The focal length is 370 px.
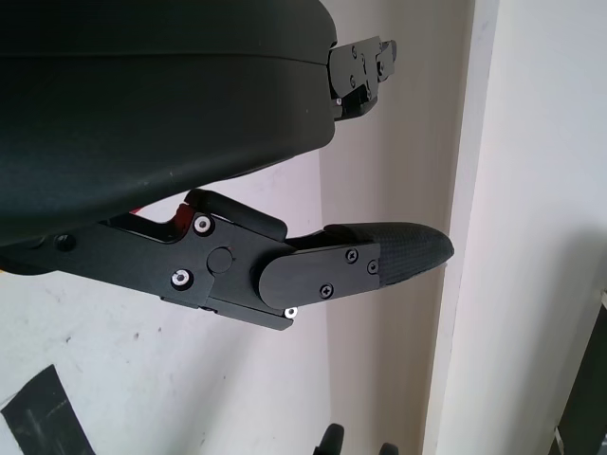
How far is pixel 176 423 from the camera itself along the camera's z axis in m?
0.31

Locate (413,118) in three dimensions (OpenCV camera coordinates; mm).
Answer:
(154, -147, 515)

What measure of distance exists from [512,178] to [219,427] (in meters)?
0.48

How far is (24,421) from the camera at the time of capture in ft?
0.58

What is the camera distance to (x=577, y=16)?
404mm

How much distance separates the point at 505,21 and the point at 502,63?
45 mm

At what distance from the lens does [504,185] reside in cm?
50.8

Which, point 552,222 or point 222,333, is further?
point 552,222

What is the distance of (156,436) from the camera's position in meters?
0.28

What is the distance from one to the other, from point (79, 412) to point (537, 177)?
21.63 inches

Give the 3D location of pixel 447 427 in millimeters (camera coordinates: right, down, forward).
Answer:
(304, 427, 776)

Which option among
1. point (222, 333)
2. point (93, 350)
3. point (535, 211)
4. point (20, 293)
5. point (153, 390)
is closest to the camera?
point (20, 293)

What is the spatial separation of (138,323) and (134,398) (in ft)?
0.17

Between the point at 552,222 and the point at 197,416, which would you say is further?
the point at 552,222

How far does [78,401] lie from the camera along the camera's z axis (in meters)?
0.21

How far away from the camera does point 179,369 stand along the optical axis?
1.016 feet

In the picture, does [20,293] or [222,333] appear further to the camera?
[222,333]

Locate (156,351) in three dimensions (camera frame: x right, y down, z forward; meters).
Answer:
(-0.110, 0.095, 0.278)

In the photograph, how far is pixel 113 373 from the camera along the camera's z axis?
0.23 metres

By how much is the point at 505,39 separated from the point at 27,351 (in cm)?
52.1

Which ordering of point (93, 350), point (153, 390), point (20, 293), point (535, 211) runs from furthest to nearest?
point (535, 211), point (153, 390), point (93, 350), point (20, 293)

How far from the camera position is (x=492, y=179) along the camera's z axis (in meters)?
0.51

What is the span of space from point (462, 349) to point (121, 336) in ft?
2.00
